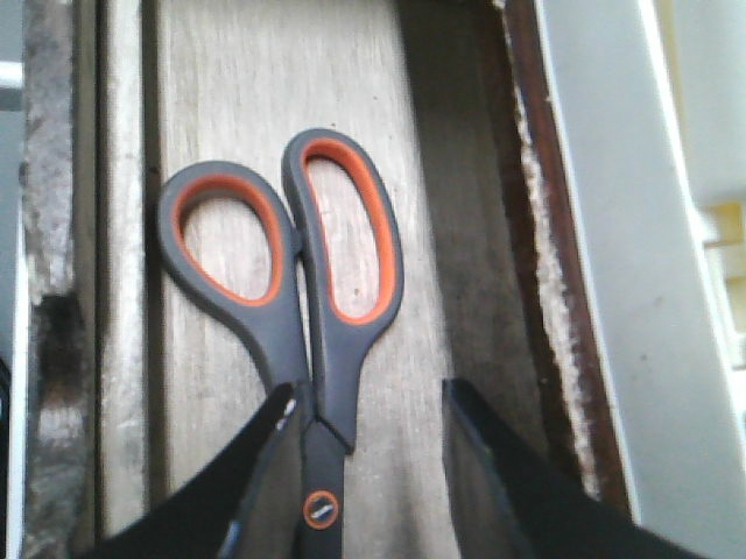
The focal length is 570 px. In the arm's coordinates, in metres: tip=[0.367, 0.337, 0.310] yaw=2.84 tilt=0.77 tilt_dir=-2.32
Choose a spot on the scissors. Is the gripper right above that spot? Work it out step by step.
Scissors: pixel (329, 373)
Where the gripper would land: (299, 435)
Gap right in the image ≈ 0.006 m
Gap up in the image ≈ 0.018 m
Image right, in the arm's axes = (cos(yaw), sin(yaw)) = (cos(2.84), sin(2.84)) = (-0.955, 0.297)
Image up, in the arm's axes = (-sin(yaw), cos(yaw)) = (-0.297, -0.955)
Move = gap right × image right + gap up × image up = 0.006 × (-0.955, 0.297) + 0.018 × (-0.297, -0.955) = (-0.011, -0.015) m
Target = tip + move = (0.367, 0.337) + (-0.011, -0.015) = (0.356, 0.322) m
Distance to move = √((-0.011)² + (-0.015)²) = 0.019 m
Lined up (within 0.02 m)? 0.019 < 0.02, so yes
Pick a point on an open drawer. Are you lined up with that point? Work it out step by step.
Open drawer: pixel (233, 93)
Where the gripper would land: (299, 435)
Gap right in the image ≈ -0.026 m
Gap up in the image ≈ 0.112 m
Image right, in the arm's axes = (cos(yaw), sin(yaw)) = (cos(2.84), sin(2.84)) = (-0.955, 0.297)
Image up, in the arm's axes = (-sin(yaw), cos(yaw)) = (-0.297, -0.955)
Move = gap right × image right + gap up × image up = -0.026 × (-0.955, 0.297) + 0.112 × (-0.297, -0.955) = (-0.008, -0.115) m
Target = tip + move = (0.367, 0.337) + (-0.008, -0.115) = (0.359, 0.222) m
Distance to move = √((-0.008)² + (-0.115)²) = 0.115 m
Lined up (within 0.02 m)? 0.115 ≥ 0.02, so no
